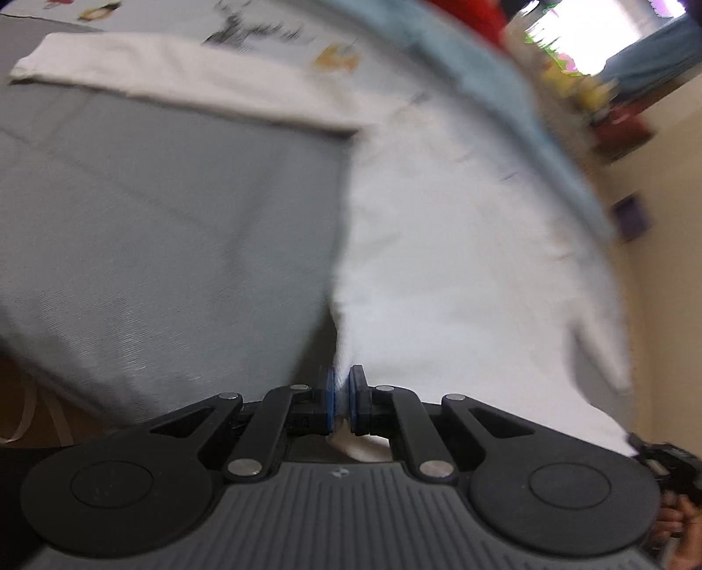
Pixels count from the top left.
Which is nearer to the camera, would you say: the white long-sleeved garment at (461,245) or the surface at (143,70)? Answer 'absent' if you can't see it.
The surface at (143,70), I think.
